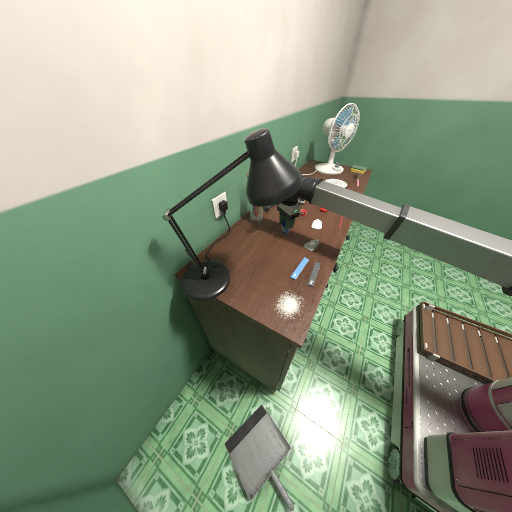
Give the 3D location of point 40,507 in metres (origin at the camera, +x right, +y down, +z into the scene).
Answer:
(-0.618, 0.721, 0.529)

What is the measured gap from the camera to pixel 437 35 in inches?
52.95

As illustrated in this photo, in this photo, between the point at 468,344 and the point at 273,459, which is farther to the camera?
the point at 468,344

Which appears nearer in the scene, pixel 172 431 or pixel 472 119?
pixel 172 431

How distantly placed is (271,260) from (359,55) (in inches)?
83.24

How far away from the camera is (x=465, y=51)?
132.7 cm

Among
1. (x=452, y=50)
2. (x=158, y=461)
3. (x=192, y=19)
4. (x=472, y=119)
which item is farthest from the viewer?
(x=472, y=119)

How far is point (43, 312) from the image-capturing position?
395mm

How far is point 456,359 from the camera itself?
936 millimetres

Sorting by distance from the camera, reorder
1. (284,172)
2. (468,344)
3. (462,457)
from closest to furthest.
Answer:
1. (284,172)
2. (462,457)
3. (468,344)

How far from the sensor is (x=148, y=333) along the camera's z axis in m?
0.684

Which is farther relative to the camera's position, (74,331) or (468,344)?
(468,344)

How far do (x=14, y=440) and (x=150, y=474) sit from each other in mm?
709

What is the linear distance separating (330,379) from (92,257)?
4.252 feet

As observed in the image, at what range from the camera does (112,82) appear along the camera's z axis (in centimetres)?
36.1

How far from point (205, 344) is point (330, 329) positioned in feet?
2.834

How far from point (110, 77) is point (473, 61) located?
2.349 m

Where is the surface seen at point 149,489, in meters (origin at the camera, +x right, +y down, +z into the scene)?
(-0.471, 1.033, 0.817)

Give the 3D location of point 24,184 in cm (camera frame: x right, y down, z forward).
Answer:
(-39.2, -12.1, 31.2)

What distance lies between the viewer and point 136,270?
1.804 feet

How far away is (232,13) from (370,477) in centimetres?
181.5

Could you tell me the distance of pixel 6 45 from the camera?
256mm

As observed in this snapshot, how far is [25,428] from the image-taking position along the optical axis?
444 mm
